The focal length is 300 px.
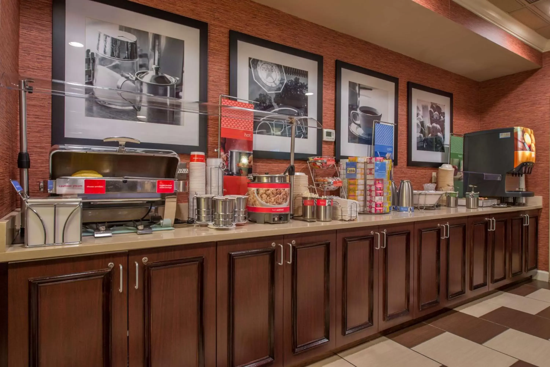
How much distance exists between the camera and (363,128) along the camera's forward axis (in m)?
3.06

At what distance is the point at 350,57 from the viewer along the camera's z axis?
2.95 meters

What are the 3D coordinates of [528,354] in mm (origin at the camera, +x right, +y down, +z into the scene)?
(1703, 1146, 2043)

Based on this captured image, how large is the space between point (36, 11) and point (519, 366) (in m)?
3.49

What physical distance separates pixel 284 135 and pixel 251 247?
1180 mm

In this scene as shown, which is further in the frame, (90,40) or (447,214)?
(447,214)

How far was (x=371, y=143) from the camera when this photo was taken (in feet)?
10.2

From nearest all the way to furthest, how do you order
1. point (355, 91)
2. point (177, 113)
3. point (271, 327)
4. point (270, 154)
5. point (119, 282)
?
point (119, 282)
point (271, 327)
point (177, 113)
point (270, 154)
point (355, 91)

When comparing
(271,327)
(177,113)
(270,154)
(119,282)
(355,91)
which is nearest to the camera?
(119,282)

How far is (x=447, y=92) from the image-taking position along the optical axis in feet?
12.6

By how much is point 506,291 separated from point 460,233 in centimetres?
125

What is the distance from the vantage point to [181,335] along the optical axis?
1411mm

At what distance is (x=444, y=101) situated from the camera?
3.80 metres

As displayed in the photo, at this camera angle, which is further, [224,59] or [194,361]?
[224,59]

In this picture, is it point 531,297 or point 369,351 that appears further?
point 531,297

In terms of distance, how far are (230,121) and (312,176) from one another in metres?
0.91

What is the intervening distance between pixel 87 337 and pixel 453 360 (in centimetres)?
211

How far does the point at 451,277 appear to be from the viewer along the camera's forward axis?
2648 mm

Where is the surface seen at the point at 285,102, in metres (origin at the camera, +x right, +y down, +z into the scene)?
(0.09, -0.67, 2.53)

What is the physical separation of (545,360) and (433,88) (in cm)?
287

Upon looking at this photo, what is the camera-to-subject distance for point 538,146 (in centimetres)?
378

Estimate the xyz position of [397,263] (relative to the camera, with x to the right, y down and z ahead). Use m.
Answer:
(0.90, 0.60, 2.26)

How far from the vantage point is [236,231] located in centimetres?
155
